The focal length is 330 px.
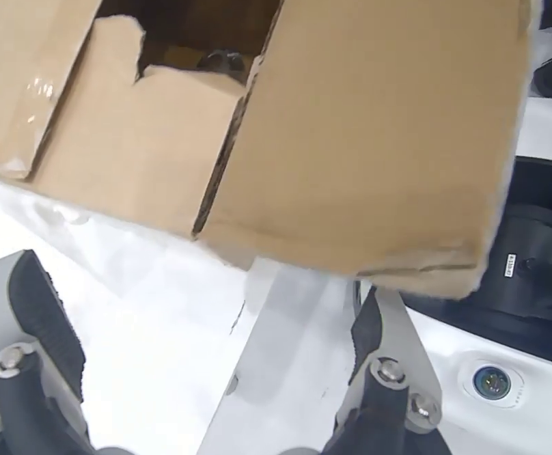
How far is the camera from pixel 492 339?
1.856 ft

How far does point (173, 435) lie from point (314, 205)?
11.50 inches

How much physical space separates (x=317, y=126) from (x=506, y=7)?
6.5cm

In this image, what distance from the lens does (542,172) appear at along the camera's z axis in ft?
2.08

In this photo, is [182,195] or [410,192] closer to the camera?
[410,192]

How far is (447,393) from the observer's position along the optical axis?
0.53 m

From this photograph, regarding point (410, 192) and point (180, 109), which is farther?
point (180, 109)

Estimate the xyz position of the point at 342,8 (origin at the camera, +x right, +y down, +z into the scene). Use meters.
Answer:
(0.028, -0.095, 0.156)

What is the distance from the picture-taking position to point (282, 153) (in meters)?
0.15

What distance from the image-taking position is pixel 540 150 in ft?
2.11

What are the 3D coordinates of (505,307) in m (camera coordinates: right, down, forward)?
(0.401, 0.141, 0.629)

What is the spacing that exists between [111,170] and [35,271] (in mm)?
103

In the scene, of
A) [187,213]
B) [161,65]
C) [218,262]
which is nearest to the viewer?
[187,213]

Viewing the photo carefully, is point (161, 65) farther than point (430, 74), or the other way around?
point (161, 65)

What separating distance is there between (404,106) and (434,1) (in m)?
0.04

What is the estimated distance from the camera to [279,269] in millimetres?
324

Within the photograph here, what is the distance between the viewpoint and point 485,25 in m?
0.11

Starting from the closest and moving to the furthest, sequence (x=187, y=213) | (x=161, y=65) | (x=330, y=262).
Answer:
(x=330, y=262)
(x=187, y=213)
(x=161, y=65)

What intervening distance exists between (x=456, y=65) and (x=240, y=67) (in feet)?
0.98

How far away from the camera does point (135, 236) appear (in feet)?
1.12

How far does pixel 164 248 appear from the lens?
33.7 cm

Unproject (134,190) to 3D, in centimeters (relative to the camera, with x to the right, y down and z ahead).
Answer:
(-7.8, -2.1, 17.5)

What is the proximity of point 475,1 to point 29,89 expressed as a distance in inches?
9.49
